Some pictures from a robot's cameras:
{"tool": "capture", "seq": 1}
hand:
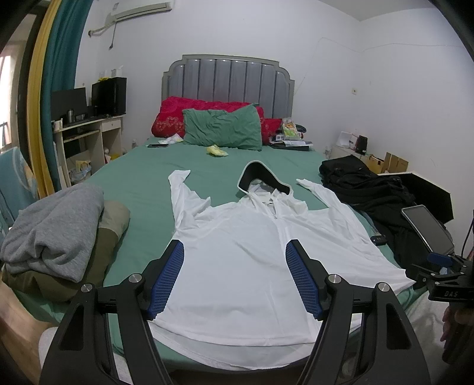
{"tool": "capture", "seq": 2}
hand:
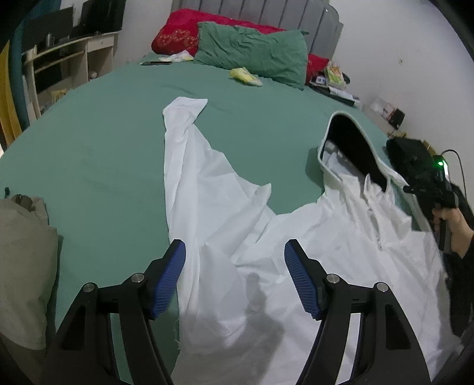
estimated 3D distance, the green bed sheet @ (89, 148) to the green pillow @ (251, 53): 0.86m
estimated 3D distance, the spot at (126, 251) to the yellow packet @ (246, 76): 0.70m
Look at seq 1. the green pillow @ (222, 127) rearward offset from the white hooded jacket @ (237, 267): 0.93m
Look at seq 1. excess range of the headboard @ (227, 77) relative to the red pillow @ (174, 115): 0.23m
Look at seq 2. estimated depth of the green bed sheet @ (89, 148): 0.22m
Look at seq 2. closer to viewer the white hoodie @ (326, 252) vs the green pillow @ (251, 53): the white hoodie
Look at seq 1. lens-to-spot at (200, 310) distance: 0.26m
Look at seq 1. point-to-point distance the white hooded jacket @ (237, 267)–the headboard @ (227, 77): 1.92m
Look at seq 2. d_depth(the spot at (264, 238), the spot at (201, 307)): 0.06m
